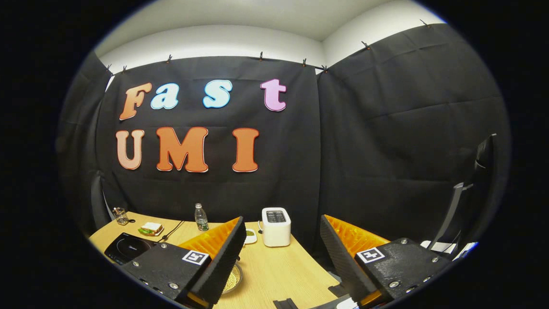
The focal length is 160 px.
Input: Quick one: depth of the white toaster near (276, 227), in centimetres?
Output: Roughly 59.7 cm.
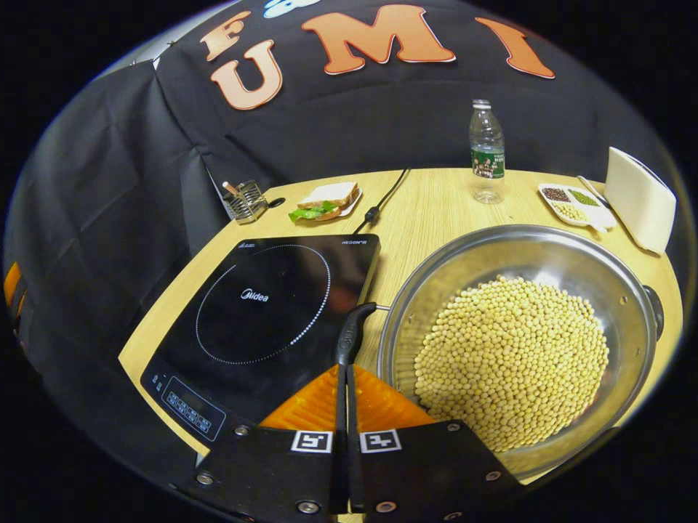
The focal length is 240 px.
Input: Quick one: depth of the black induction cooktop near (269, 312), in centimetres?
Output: Roughly 24.7 cm.
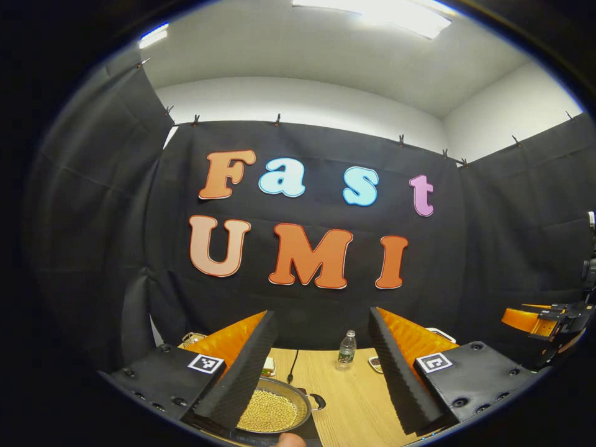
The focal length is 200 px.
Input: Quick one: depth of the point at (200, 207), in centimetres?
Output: Roughly 88.7 cm.
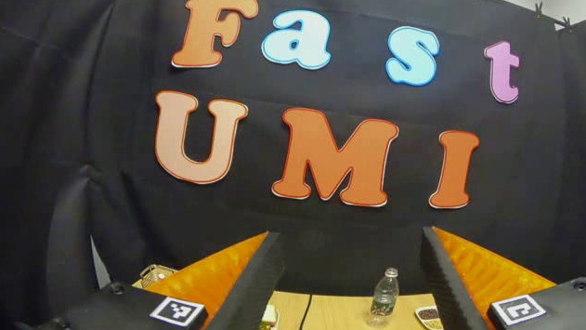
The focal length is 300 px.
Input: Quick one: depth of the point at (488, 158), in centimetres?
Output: Roughly 89.1 cm.
